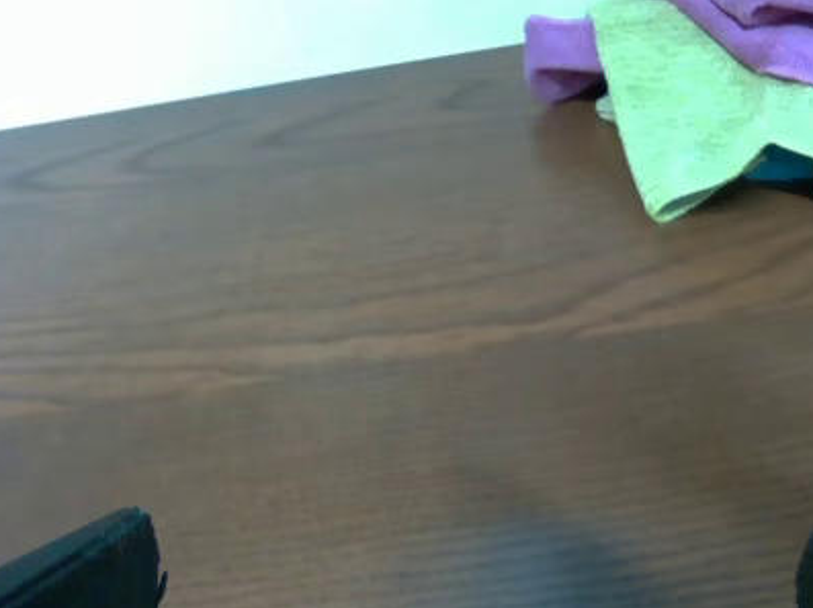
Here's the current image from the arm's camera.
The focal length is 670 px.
The end effector reaches the green cloth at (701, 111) with its fingertips after moving 12.0cm right, 3.0cm up and 30.3cm forward.
